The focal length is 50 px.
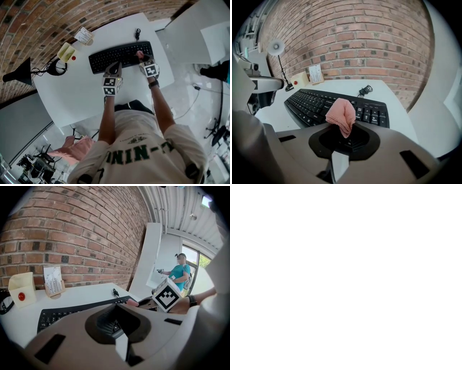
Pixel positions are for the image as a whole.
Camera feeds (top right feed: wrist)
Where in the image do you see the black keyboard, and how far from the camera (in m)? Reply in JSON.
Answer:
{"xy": [314, 102], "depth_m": 0.168}

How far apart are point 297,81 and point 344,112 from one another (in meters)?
0.449

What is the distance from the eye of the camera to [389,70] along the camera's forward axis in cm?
31.1

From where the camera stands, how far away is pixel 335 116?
0.084m

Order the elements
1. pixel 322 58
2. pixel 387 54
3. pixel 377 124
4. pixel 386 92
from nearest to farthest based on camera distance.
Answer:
pixel 377 124 < pixel 386 92 < pixel 387 54 < pixel 322 58

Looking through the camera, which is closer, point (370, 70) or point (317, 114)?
point (317, 114)

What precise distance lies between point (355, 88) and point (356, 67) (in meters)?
0.177

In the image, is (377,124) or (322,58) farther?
(322,58)

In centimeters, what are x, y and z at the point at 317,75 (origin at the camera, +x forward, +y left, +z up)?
(36.5, 21.1, 13.6)

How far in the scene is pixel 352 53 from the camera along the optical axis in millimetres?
298

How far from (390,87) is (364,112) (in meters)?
0.422

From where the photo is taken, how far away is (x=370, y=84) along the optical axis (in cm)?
28.4

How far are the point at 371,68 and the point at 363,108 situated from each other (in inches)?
12.42

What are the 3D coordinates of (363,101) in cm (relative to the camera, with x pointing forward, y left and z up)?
(15.2, -5.1, -2.4)

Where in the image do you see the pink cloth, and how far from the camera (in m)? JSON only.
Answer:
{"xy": [341, 114], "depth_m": 0.091}

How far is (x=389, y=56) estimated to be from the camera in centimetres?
25.8

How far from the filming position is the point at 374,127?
6.7cm

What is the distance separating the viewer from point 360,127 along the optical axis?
0.236ft

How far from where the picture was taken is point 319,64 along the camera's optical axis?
0.363m
